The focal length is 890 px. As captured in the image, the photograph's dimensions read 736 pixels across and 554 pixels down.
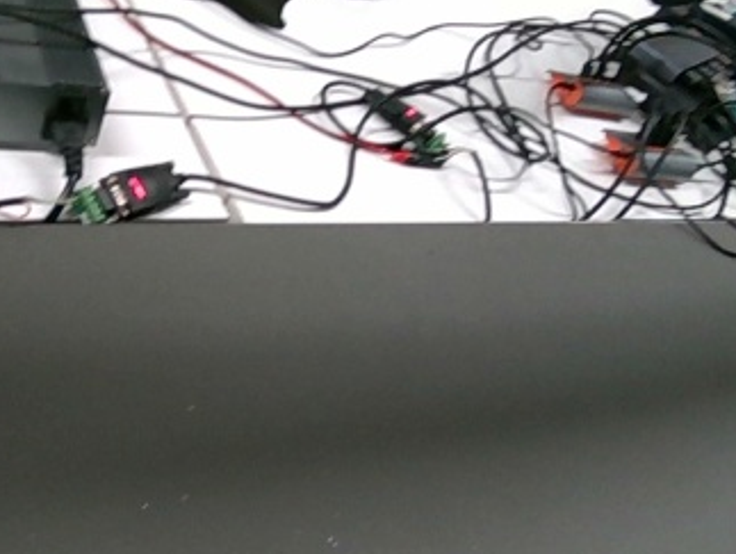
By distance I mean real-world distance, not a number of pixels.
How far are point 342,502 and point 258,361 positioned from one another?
10.5cm

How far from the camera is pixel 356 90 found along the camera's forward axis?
0.858 meters

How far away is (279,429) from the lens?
0.523m

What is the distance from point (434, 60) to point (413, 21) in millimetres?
76

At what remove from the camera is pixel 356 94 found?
851 mm

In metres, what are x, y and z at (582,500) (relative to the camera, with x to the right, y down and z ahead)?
(0.138, 0.147, 0.596)

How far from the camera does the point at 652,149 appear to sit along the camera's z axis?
98.8cm

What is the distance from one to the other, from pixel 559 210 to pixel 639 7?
0.662 metres

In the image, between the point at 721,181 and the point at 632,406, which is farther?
the point at 721,181

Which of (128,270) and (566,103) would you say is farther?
(566,103)

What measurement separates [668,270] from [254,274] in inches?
16.91

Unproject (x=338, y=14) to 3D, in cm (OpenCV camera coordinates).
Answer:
(-3.4, -27.6, 95.1)

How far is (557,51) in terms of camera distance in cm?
111.9

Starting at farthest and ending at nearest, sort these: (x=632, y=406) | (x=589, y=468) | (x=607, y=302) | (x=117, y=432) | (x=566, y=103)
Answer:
1. (x=566, y=103)
2. (x=607, y=302)
3. (x=632, y=406)
4. (x=589, y=468)
5. (x=117, y=432)

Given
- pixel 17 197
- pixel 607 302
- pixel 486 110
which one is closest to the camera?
pixel 17 197

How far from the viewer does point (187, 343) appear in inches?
21.14

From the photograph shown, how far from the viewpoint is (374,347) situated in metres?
0.610

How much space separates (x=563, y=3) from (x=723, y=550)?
2.780ft

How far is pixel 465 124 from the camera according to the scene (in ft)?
2.954

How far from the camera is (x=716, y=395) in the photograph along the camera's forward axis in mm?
745

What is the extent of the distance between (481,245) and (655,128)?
367 millimetres

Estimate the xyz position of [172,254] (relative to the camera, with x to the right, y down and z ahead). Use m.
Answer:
(-0.132, -0.015, 0.586)

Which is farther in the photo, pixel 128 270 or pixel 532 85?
pixel 532 85
